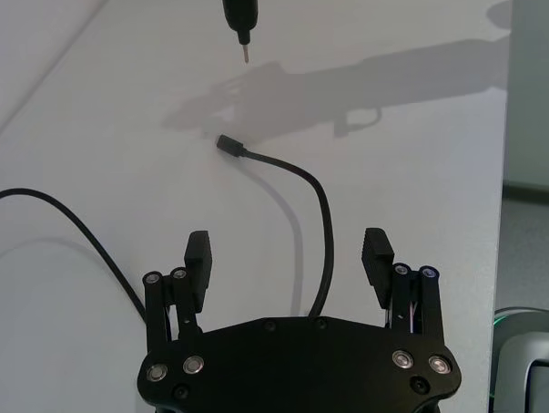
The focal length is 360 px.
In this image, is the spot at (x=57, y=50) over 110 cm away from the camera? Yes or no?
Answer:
no
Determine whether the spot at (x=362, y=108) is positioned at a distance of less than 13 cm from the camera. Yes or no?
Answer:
no
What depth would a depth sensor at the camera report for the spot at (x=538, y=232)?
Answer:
119.9 cm
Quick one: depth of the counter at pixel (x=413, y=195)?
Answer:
26.7 cm
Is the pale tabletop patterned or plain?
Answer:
The pale tabletop is plain, with no printed pattern.
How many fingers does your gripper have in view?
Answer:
Your gripper has two fingers in view.
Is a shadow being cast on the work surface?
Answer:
Yes, a large grey shadow falls across the surface.
